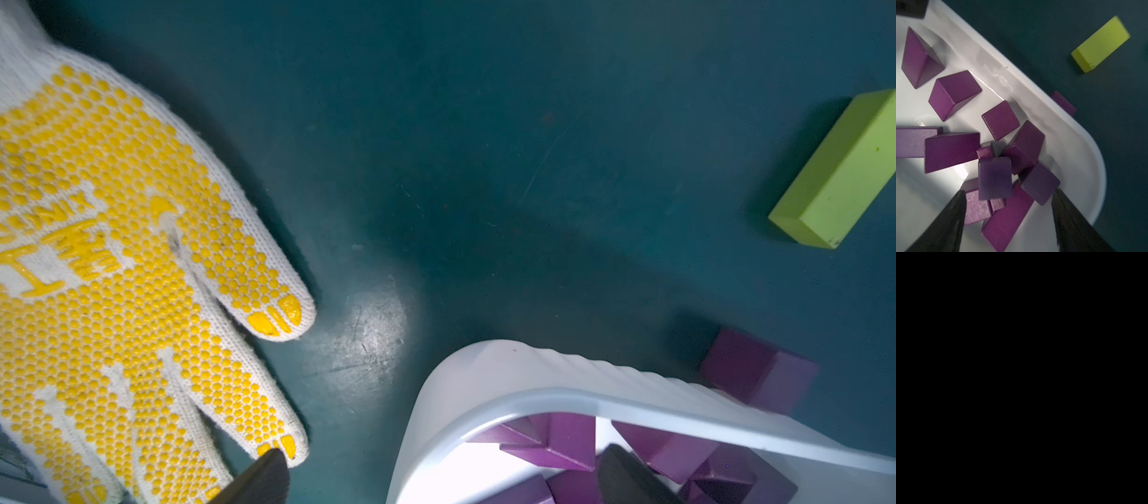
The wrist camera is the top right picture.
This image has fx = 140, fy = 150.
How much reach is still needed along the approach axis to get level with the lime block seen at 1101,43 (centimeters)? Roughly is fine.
~12 cm.

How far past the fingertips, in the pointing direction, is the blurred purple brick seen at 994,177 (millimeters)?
~29 mm.

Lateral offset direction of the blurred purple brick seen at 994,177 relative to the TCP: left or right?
Left.

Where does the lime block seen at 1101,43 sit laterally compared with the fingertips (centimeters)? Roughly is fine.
Right: 11 cm.

